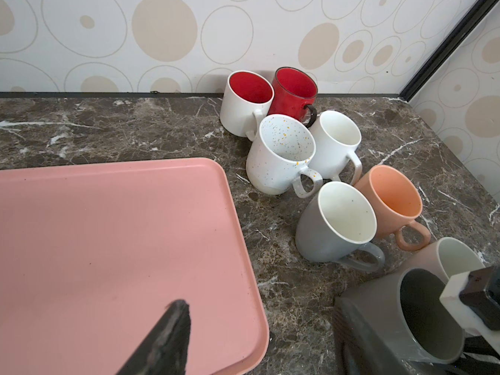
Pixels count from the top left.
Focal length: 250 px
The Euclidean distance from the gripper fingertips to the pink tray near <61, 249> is 29.0 centimeters.
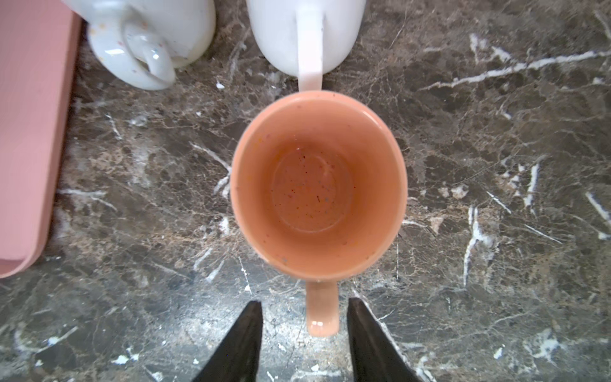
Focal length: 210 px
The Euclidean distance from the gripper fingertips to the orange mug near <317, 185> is 11.4 centimeters.
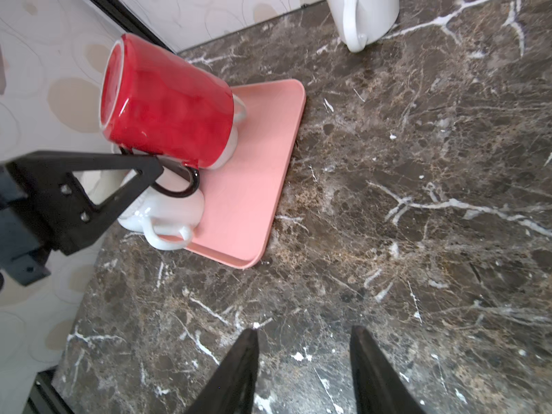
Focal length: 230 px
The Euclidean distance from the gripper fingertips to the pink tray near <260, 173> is 27.5 centimeters.
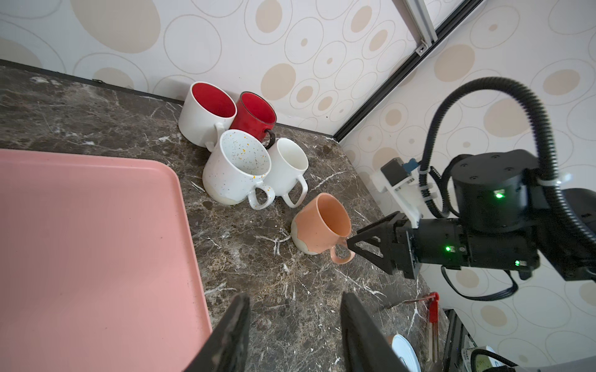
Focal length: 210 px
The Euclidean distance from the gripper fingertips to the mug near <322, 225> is 26.8 centimeters.
